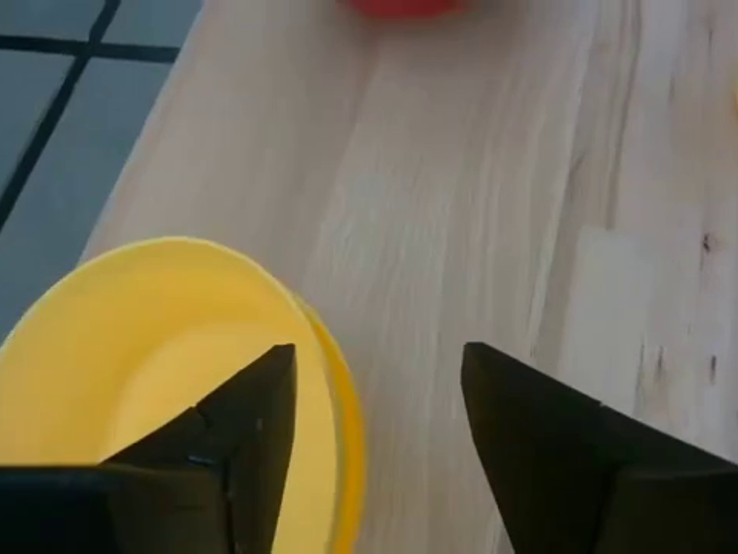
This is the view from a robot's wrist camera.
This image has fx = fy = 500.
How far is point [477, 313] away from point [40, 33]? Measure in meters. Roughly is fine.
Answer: 2.3
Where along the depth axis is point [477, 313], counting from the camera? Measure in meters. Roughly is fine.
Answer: 0.2
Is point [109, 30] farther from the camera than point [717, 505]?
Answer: yes
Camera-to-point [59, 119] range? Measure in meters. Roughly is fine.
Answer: 1.7
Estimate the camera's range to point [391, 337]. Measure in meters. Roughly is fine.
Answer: 0.2
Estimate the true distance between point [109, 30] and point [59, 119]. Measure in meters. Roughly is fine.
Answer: 0.4
